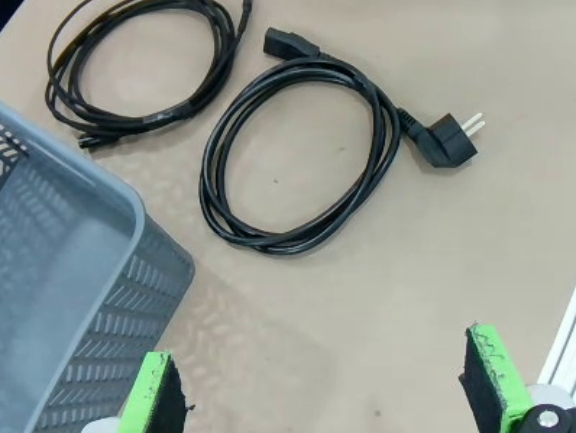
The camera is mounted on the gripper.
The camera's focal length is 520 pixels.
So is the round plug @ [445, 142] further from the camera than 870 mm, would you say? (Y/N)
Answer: N
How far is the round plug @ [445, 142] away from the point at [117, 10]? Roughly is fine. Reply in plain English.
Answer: It's about 325 mm.
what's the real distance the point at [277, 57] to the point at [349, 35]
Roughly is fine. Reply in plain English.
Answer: Around 64 mm.
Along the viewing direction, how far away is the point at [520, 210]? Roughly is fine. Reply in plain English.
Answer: Depth: 369 mm.
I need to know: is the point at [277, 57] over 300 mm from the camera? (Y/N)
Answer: Y
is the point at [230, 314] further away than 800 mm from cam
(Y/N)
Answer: N
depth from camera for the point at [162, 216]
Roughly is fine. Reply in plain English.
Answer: 403 mm from the camera.
